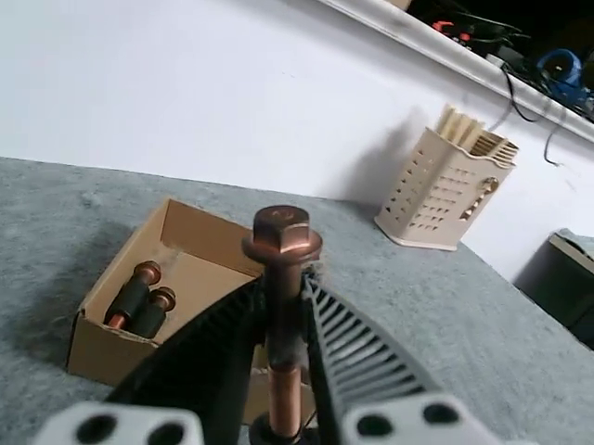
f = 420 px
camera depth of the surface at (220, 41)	19 in
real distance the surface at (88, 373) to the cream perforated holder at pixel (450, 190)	21 in
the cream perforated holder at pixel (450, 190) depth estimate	24 in
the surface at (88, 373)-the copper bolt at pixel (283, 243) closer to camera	the copper bolt at pixel (283, 243)
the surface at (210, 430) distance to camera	3 in
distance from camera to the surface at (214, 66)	19 in
